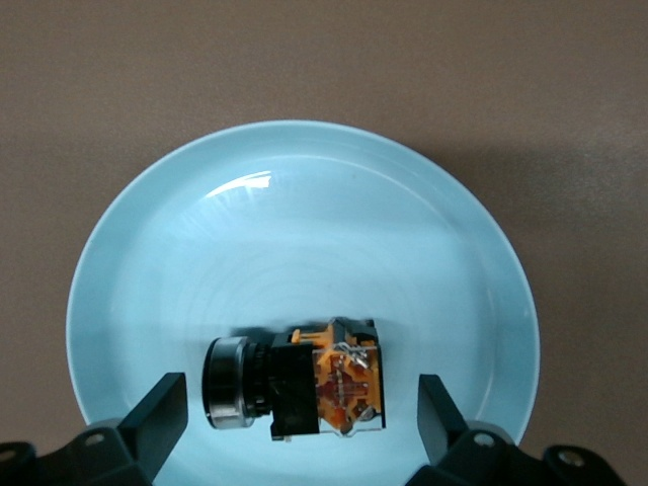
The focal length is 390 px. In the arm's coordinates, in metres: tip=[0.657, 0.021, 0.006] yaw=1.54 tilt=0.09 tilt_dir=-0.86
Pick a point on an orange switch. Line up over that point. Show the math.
Orange switch: at (309, 383)
Spot straight below the gripper: (302, 395)
Error right in the picture: about 0.006 m
Error up in the picture: about 0.016 m
Picture right, in the arm's axes = (cos(yaw), sin(yaw)) = (cos(1.54), sin(1.54)) = (0.031, 1.000)
Picture up, in the arm's axes = (-sin(yaw), cos(yaw)) = (-1.000, 0.031)
Move = error right * picture right + error up * picture up = 0.006 * (0.031, 1.000) + 0.016 * (-1.000, 0.031) = (-0.016, 0.006) m
New position = tip + move = (0.657, 0.021) + (-0.016, 0.006) = (0.641, 0.027) m
Distance to move = sqrt((-0.016)^2 + 0.006^2) = 0.017 m
Lined up before the move (within 0.02 m)? 0.017 < 0.02, so yes
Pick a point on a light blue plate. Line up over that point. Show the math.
Light blue plate: at (303, 203)
Spot straight below the gripper: (302, 395)
Error right in the picture: about 0.003 m
Error up in the picture: about 0.080 m
Picture right, in the arm's axes = (cos(yaw), sin(yaw)) = (cos(1.54), sin(1.54)) = (0.031, 1.000)
Picture up, in the arm's axes = (-sin(yaw), cos(yaw)) = (-1.000, 0.031)
Move = error right * picture right + error up * picture up = 0.003 * (0.031, 1.000) + 0.080 * (-1.000, 0.031) = (-0.080, 0.005) m
New position = tip + move = (0.657, 0.021) + (-0.080, 0.005) = (0.577, 0.026) m
Distance to move = sqrt((-0.080)^2 + 0.005^2) = 0.080 m
Lined up before the move (within 0.02 m)? 0.080 >= 0.02, so no
